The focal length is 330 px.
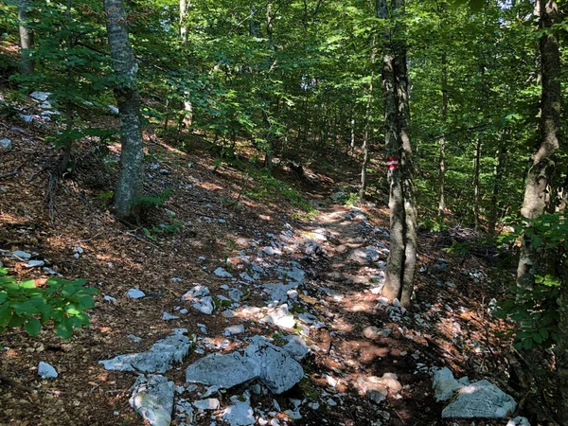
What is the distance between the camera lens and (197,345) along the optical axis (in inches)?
167

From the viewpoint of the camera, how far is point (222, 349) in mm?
4266

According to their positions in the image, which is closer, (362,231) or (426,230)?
(362,231)

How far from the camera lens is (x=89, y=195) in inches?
248

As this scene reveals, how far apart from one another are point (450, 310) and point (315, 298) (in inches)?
140

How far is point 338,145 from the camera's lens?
27156 mm

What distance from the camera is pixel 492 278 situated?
10.3 m

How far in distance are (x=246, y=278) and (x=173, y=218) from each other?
2.33m

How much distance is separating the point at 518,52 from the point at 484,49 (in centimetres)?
96

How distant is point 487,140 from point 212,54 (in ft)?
27.0

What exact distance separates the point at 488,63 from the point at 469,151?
776 cm

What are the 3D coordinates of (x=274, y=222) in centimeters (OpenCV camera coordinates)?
(-32, 32, 1052)

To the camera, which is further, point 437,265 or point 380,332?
point 437,265

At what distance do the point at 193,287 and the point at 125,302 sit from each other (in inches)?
45.9

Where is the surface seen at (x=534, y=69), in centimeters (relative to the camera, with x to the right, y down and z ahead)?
(493, -283, 652)

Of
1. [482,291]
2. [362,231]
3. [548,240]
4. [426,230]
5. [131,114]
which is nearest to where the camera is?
[548,240]

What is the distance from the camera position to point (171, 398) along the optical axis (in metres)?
3.23

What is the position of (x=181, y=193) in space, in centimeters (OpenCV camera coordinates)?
(-280, -53, 902)

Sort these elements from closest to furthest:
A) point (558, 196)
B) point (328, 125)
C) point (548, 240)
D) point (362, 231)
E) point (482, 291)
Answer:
point (548, 240) < point (558, 196) < point (482, 291) < point (362, 231) < point (328, 125)

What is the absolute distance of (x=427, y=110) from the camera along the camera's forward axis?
18703 millimetres

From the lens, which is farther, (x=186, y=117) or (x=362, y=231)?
(x=186, y=117)

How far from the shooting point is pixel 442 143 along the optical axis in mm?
14336

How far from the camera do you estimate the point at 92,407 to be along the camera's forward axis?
290 centimetres
